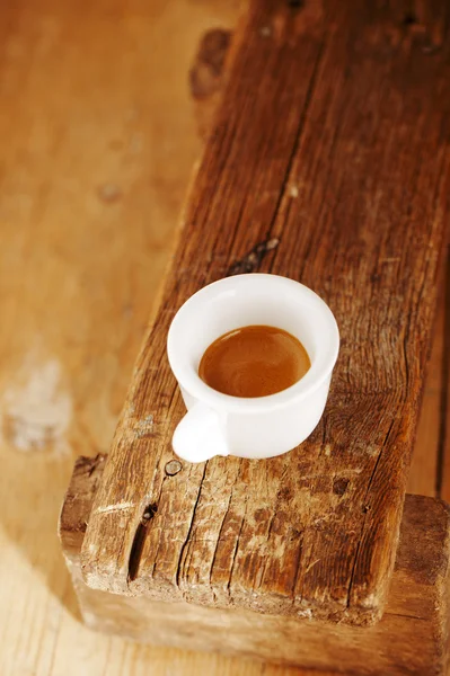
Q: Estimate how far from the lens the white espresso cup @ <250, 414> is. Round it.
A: Approximately 50 centimetres.
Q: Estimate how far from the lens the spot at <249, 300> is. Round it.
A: Approximately 53 centimetres.
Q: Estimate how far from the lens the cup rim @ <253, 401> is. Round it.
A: Approximately 50 centimetres.
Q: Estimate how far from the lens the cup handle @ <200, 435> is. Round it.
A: Approximately 50 centimetres.
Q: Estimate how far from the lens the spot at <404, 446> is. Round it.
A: Approximately 54 centimetres.
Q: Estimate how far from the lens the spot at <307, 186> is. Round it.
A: Approximately 63 centimetres.
